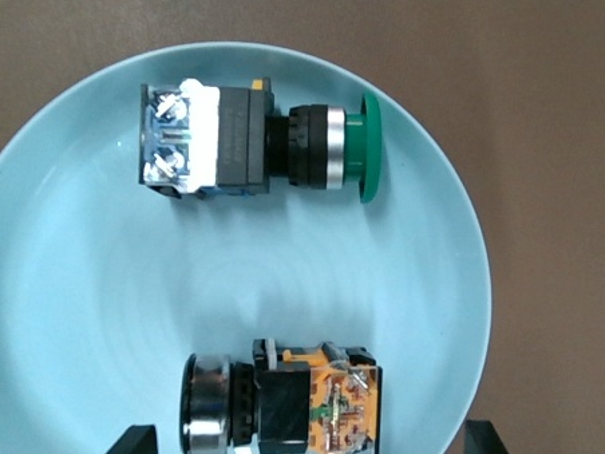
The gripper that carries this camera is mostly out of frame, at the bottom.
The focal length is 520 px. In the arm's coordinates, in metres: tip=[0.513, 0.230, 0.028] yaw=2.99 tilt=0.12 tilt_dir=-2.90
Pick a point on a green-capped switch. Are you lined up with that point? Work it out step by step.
Green-capped switch: pixel (256, 147)
Where the gripper would land: (313, 421)
Error right in the image ≈ -0.016 m
Error up in the image ≈ 0.092 m
Image right, in the arm's axes = (cos(yaw), sin(yaw)) = (cos(2.99), sin(2.99)) = (-0.989, 0.151)
Image up, in the arm's axes = (-sin(yaw), cos(yaw)) = (-0.151, -0.989)
Move = error right × image right + error up × image up = -0.016 × (-0.989, 0.151) + 0.092 × (-0.151, -0.989) = (0.002, -0.093) m
New position = tip + move = (0.513, 0.230) + (0.002, -0.093) = (0.515, 0.137) m
Length of the move = √(0.002² + (-0.093)²) = 0.093 m
Lined up (within 0.02 m)? 0.093 ≥ 0.02, so no
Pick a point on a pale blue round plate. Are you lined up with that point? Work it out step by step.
Pale blue round plate: pixel (35, 259)
Where the gripper would land: (313, 421)
Error right in the image ≈ -0.098 m
Error up in the image ≈ 0.056 m
Image right, in the arm's axes = (cos(yaw), sin(yaw)) = (cos(2.99), sin(2.99)) = (-0.989, 0.151)
Image up, in the arm's axes = (-sin(yaw), cos(yaw)) = (-0.151, -0.989)
Move = error right × image right + error up × image up = -0.098 × (-0.989, 0.151) + 0.056 × (-0.151, -0.989) = (0.088, -0.070) m
New position = tip + move = (0.513, 0.230) + (0.088, -0.070) = (0.601, 0.160) m
Length of the move = √(0.088² + (-0.070)²) = 0.112 m
Lined up (within 0.02 m)? 0.112 ≥ 0.02, so no
